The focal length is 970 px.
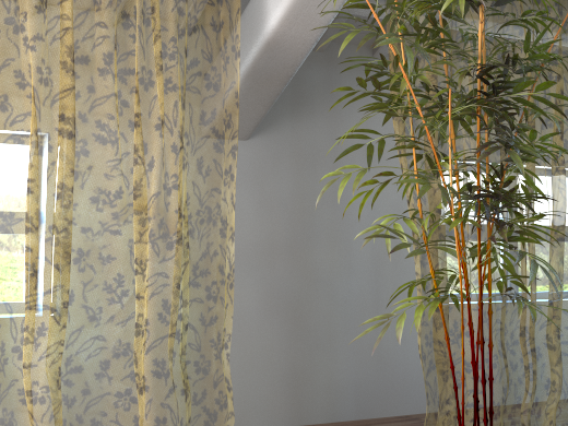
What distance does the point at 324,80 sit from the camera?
5865mm

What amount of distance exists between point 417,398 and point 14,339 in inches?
235

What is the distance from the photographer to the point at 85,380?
10.6 m

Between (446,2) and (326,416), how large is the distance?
2.99 metres

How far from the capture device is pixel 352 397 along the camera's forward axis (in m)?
5.87

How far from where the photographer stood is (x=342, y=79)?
592 cm

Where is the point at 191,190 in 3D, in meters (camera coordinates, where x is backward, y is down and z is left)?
(-10.12, -0.24, 0.94)

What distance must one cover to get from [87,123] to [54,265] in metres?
6.32

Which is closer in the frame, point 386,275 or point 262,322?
point 262,322

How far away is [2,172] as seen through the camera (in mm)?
11101

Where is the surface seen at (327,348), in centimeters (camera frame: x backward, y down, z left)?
(-581, 81, -26)

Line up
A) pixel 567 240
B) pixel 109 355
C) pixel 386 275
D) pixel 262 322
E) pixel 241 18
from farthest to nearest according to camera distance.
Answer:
pixel 109 355 → pixel 567 240 → pixel 386 275 → pixel 262 322 → pixel 241 18

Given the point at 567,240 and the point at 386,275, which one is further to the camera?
the point at 567,240

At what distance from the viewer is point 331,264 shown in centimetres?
584

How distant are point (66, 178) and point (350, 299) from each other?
12.2 m

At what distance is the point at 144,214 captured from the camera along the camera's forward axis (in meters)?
16.4

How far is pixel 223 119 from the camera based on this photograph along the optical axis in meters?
10.6

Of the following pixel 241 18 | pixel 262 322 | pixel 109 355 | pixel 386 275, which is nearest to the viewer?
pixel 241 18

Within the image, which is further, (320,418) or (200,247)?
(200,247)

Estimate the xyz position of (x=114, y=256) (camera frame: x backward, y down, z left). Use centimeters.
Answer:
(-1070, 46, 182)

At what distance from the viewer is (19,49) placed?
11173 mm

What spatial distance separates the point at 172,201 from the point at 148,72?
1.55 metres

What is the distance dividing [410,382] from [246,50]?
7.86 ft
